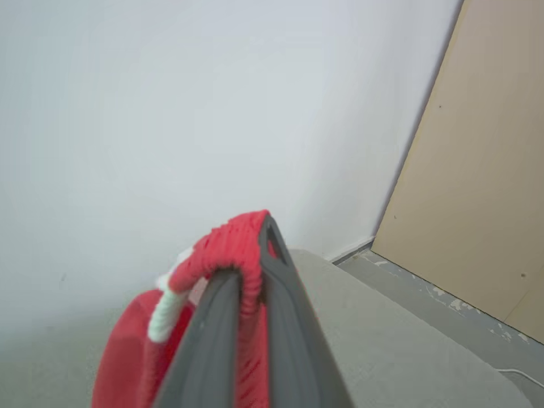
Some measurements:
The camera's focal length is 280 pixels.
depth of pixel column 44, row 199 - 14.4 in.
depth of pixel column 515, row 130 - 36.0 in.
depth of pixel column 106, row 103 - 15.4 in.
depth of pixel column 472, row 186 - 40.9 in.
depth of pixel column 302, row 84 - 27.2 in.
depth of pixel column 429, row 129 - 44.0 in.
